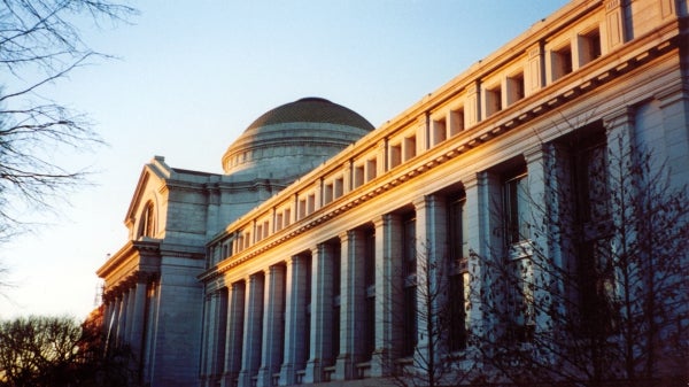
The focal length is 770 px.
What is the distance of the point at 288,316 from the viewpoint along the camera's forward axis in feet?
146

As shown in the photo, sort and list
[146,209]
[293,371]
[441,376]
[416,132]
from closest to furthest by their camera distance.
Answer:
1. [441,376]
2. [416,132]
3. [293,371]
4. [146,209]

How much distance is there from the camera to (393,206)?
35.1 m

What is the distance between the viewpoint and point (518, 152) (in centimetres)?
2736

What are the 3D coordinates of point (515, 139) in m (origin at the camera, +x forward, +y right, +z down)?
(27.64, 6.13, -1.94)

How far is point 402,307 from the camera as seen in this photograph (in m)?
34.5

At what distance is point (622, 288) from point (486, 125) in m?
9.94

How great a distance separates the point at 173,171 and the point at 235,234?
11186mm

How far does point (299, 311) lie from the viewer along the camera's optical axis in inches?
1745

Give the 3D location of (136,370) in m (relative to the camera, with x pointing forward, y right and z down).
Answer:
(57.19, -15.51, 13.16)

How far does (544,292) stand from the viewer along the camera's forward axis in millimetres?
24312

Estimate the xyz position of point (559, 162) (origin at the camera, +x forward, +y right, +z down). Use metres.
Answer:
(25.62, 7.18, -1.03)

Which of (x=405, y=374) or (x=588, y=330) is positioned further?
(x=405, y=374)

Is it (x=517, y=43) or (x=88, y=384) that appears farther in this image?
(x=88, y=384)

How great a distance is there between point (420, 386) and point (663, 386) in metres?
14.9

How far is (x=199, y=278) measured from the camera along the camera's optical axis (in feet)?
198

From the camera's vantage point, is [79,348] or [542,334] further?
[79,348]

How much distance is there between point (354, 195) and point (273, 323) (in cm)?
1304

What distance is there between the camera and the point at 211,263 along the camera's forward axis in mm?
60562

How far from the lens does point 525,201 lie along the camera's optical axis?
27875 mm

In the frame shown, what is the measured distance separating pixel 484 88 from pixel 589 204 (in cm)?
737

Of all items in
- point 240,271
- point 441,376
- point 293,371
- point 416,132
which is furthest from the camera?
point 240,271

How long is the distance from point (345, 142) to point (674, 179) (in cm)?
4820
